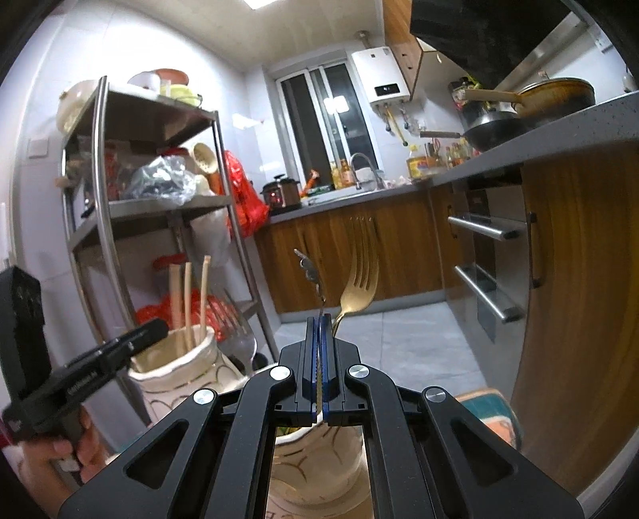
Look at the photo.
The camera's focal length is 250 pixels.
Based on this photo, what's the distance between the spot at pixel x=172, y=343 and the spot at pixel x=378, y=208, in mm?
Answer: 1419 millimeters
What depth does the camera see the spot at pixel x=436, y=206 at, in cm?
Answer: 124.0 centimeters
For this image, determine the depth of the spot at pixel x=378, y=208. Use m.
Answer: 1.450 meters
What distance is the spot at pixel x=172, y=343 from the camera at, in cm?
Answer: 17.9 centimeters
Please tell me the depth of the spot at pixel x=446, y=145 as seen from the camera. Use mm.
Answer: 1452 millimeters
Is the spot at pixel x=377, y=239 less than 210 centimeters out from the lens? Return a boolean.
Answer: true
